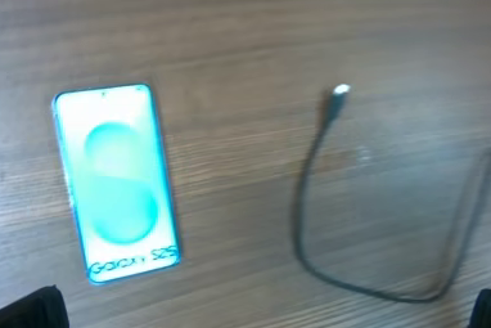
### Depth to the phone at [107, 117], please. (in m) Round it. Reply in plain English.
Looking through the camera, the phone at [107, 117] is about 0.31 m away.

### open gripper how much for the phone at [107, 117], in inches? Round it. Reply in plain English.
The physical width of the phone at [107, 117] comes out to 3 in.

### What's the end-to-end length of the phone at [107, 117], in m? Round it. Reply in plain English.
The actual length of the phone at [107, 117] is close to 0.14 m.

